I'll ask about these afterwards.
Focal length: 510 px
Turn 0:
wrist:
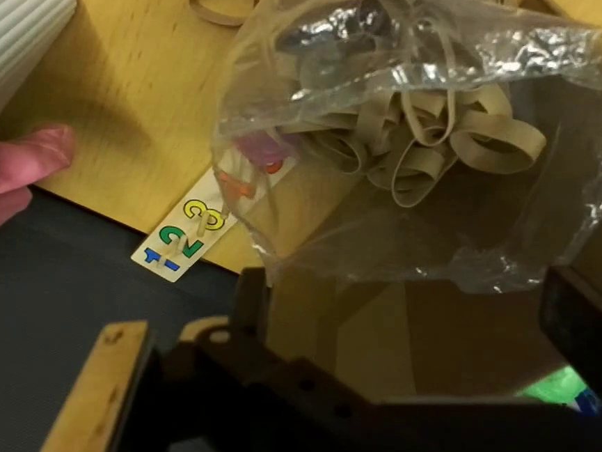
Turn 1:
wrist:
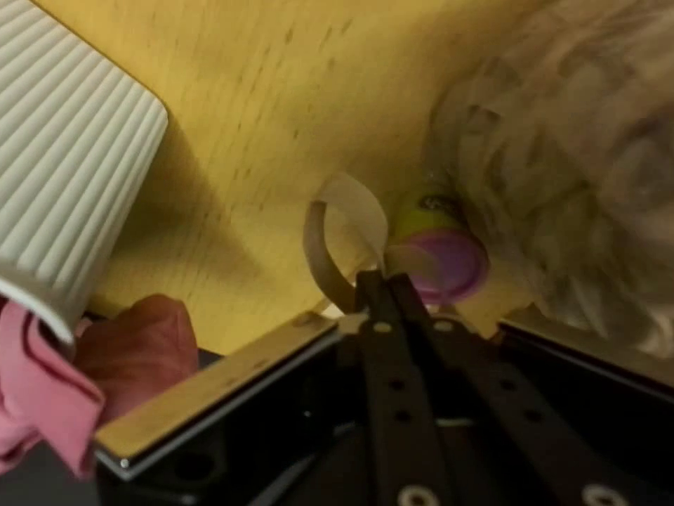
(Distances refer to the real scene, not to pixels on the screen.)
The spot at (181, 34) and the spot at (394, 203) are 147 mm apart.
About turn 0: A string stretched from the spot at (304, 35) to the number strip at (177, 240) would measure 371 mm.
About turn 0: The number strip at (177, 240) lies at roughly 505 mm from the camera.
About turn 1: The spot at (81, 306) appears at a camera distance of 175 mm.
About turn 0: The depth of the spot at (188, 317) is 529 mm.
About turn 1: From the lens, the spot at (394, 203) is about 305 mm away.
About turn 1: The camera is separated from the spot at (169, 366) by 191 mm.
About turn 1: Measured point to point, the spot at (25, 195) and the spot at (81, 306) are 43 mm apart.
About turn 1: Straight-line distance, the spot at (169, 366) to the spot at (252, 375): 99 mm.
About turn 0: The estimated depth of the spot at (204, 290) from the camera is 548 mm.
